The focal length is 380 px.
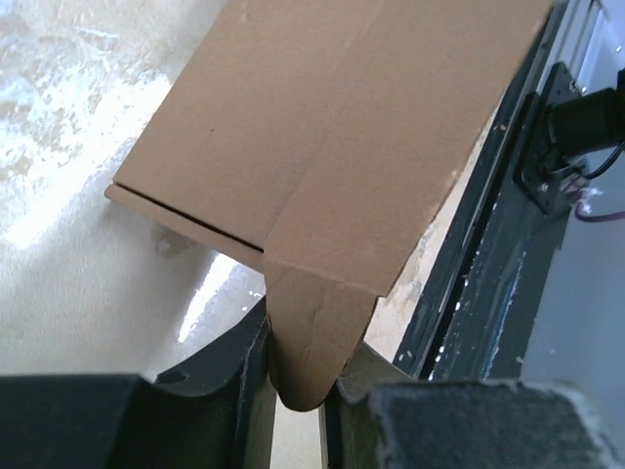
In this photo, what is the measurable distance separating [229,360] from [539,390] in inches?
2.56

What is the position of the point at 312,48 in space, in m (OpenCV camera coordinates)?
(-0.002, -0.070, 0.140)

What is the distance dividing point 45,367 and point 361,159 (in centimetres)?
17.1

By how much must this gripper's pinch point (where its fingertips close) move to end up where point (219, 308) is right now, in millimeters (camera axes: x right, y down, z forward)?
(-49, 16, 72)

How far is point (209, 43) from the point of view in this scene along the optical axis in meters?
0.157

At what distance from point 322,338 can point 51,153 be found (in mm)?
165

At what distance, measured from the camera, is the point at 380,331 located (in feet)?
0.940

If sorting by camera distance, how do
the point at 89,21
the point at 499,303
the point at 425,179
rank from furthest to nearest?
1. the point at 499,303
2. the point at 89,21
3. the point at 425,179

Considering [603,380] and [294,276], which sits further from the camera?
[603,380]

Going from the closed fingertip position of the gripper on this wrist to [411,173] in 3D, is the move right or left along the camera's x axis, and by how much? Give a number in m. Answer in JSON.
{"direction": "right", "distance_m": 0.035}

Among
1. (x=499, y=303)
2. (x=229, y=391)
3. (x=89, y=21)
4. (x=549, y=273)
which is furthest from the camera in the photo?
(x=549, y=273)

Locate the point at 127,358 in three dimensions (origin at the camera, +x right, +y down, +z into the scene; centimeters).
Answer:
(-9.7, 6.1, 19.1)

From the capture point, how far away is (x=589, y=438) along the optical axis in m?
0.030

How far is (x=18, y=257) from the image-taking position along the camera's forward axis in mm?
170

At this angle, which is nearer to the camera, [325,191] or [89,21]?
[325,191]

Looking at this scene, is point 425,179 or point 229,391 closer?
point 229,391

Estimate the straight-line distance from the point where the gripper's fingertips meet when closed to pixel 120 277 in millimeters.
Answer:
103

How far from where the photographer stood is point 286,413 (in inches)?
9.37

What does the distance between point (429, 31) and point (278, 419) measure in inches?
8.68

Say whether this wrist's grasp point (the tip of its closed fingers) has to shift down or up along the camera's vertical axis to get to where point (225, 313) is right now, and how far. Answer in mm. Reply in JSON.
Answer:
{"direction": "down", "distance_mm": 20}

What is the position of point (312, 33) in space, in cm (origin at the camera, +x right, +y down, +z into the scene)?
(-0.3, -7.6, 14.1)

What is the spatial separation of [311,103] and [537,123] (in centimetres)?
39.5

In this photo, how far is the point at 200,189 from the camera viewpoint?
0.138 meters

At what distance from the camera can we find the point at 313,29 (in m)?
0.142

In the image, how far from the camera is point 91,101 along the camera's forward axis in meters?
0.191

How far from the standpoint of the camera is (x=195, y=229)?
0.444ft

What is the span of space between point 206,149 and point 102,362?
12.2cm
